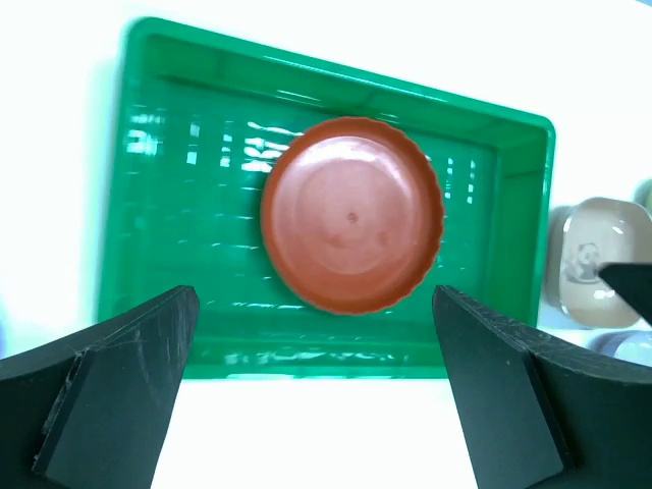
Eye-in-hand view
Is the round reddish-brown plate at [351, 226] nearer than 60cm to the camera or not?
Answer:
Yes.
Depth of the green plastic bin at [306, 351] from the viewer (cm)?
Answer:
34.5cm.
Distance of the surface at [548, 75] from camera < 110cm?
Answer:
Yes.
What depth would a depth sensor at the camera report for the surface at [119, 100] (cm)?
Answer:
26.6cm.
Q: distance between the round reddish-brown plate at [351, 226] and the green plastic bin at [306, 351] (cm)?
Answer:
12.0cm.
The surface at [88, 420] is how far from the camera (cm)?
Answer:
8.4cm.
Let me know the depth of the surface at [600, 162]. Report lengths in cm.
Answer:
47.2cm.
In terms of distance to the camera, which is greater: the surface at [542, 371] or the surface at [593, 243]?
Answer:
The surface at [593, 243].
